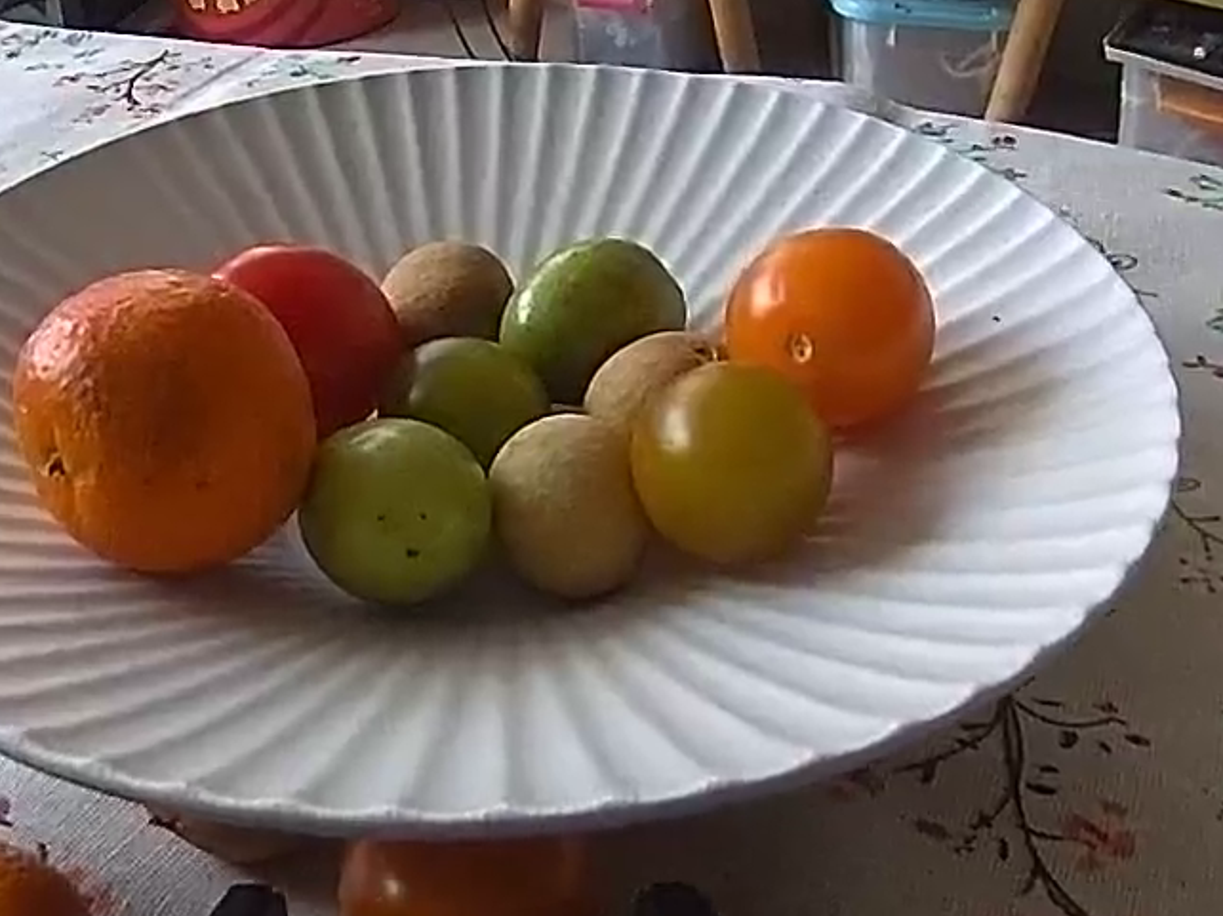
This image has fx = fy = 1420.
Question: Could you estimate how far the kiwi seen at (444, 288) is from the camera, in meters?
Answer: ~0.238 m

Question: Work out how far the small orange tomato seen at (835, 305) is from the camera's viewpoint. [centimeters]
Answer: ~19.9 cm

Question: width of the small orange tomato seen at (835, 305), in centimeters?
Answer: ~3.1 cm

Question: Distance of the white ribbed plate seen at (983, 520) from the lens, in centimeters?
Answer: ~18.1 cm

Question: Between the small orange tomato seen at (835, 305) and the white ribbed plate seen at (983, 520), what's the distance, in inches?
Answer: ~1.6 in

